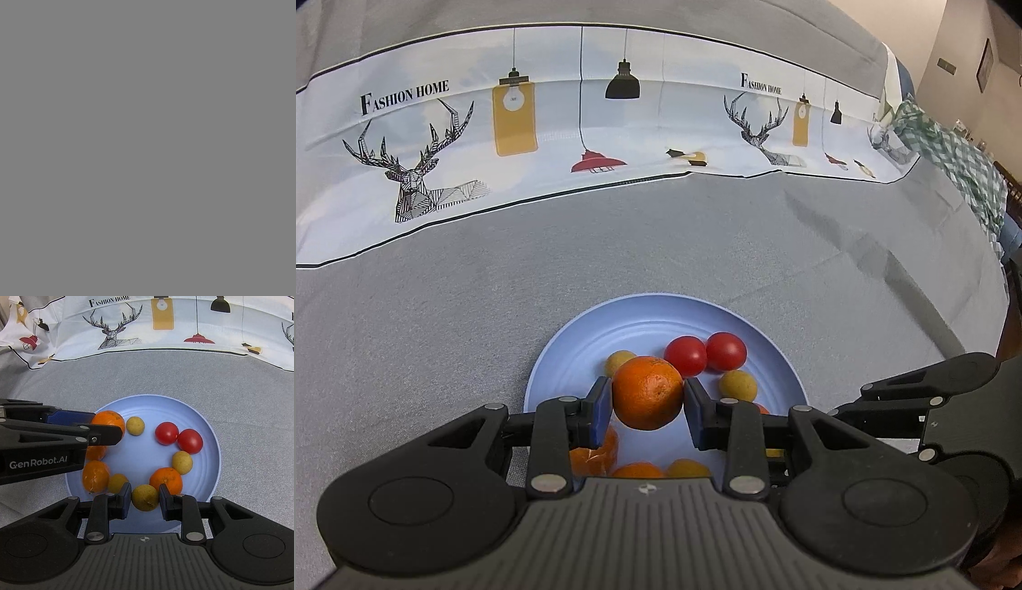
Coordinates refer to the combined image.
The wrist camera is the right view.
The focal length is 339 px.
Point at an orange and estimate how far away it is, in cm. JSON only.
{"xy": [647, 393], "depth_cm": 14.1}
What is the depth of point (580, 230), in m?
0.34
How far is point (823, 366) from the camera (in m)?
0.29
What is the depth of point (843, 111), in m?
0.71
